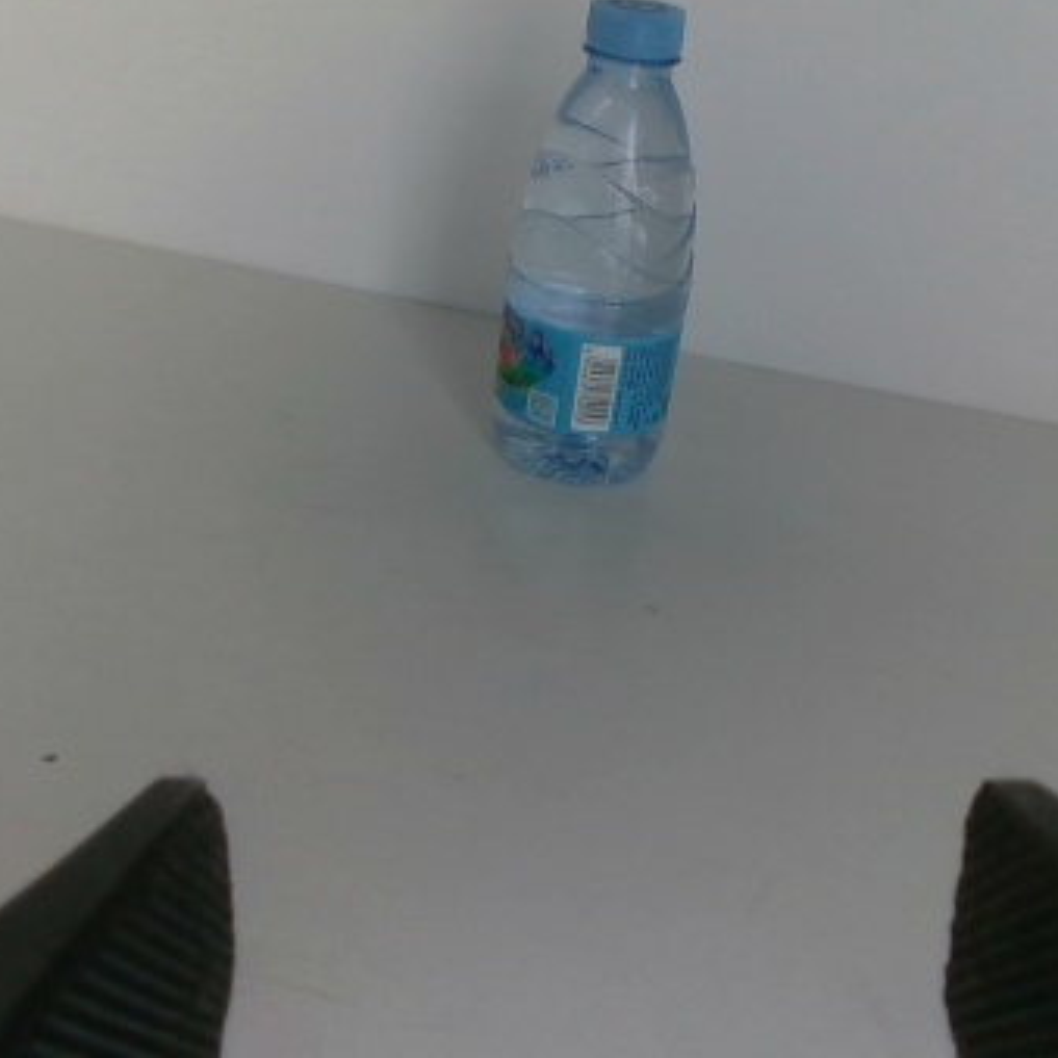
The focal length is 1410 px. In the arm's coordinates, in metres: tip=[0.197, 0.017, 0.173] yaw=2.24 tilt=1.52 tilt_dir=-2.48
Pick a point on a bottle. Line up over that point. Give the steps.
Bottle: at (600, 276)
Going straight down, the gripper lands: below the image
Error right in the image: about 0.024 m
Error up in the image: about 0.380 m
Image right, in the arm's axes = (cos(yaw), sin(yaw)) = (cos(2.24), sin(2.24)) = (-0.620, 0.784)
Image up, in the arm's axes = (-sin(yaw), cos(yaw)) = (-0.784, -0.620)
Move = error right * image right + error up * image up = 0.024 * (-0.620, 0.784) + 0.380 * (-0.784, -0.620) = (-0.313, -0.217) m
New position = tip + move = (0.197, 0.017) + (-0.313, -0.217) = (-0.116, -0.200) m
Length of the move = sqrt((-0.313)^2 + (-0.217)^2) = 0.381 m
Already lined up (within 0.02 m)? 0.381 >= 0.02, so no
